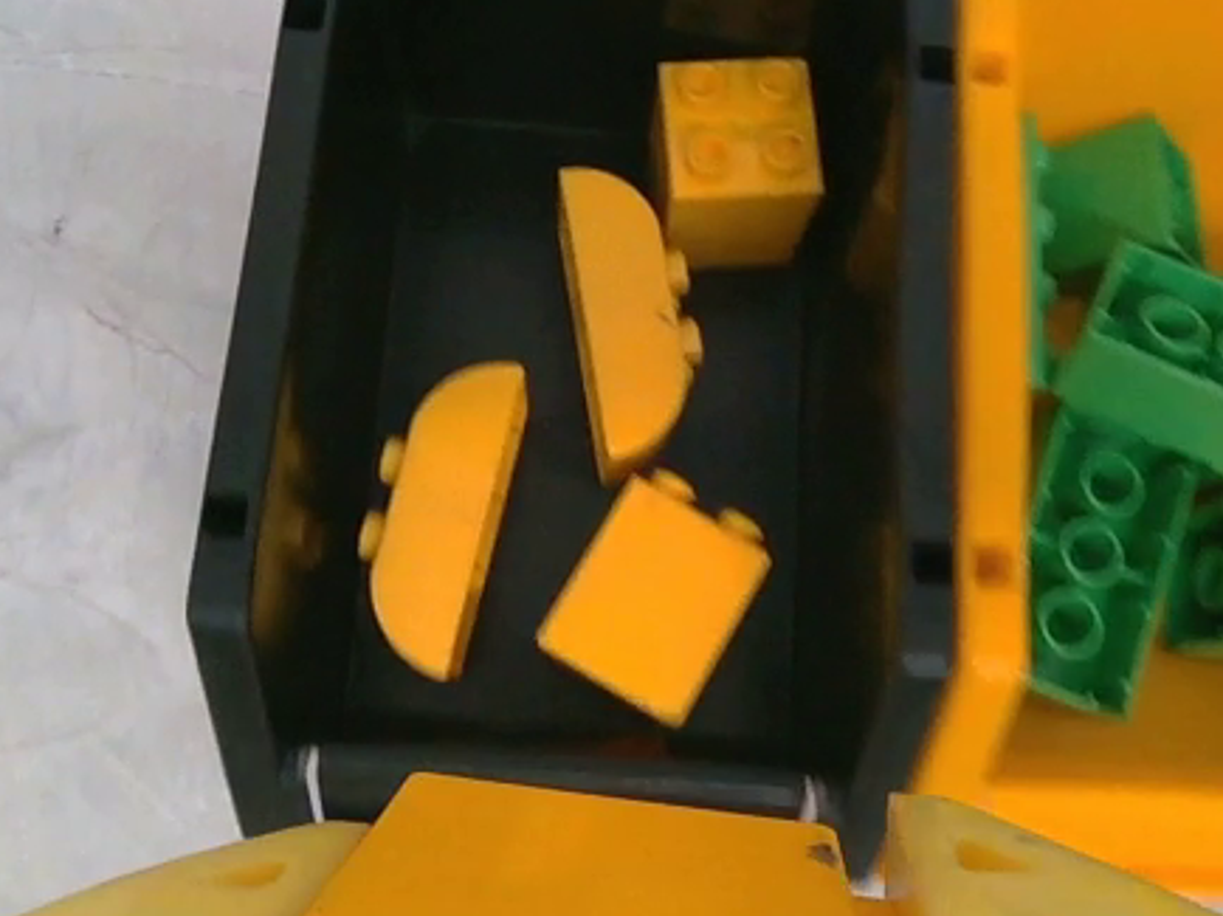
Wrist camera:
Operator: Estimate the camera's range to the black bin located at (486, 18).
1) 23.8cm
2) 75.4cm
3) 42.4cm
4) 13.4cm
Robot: 1
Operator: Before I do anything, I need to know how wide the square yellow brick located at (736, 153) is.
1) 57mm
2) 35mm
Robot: 2
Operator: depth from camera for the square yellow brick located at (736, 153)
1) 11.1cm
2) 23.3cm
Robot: 2
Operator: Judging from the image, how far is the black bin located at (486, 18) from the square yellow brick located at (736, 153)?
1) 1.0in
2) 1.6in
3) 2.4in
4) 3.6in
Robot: 3
